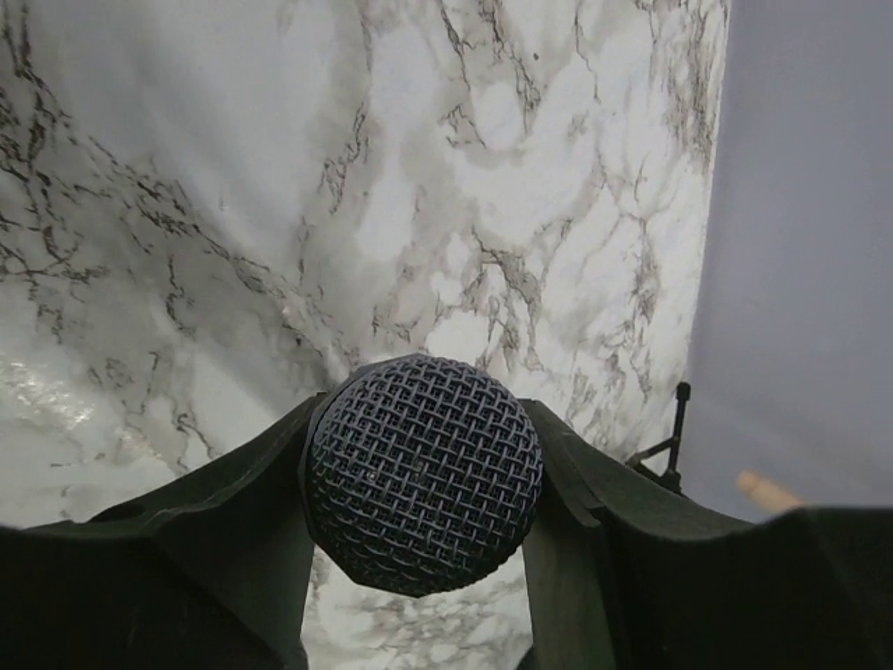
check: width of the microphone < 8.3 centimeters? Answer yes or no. Yes.
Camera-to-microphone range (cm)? 11 centimeters.
